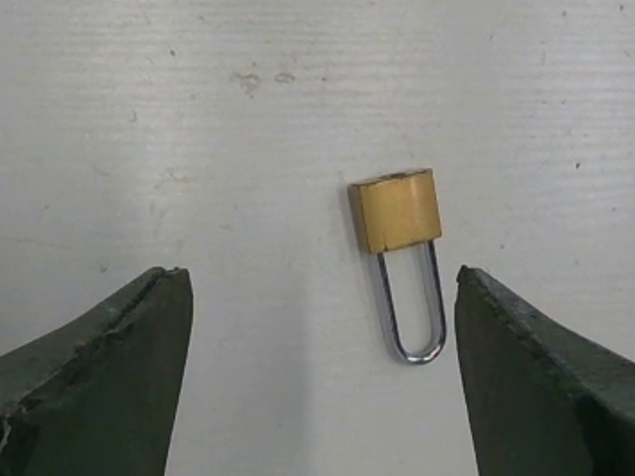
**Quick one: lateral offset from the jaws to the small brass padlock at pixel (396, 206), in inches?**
Right by 1.0 in.

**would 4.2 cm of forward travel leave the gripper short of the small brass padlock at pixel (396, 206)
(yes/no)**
Yes.

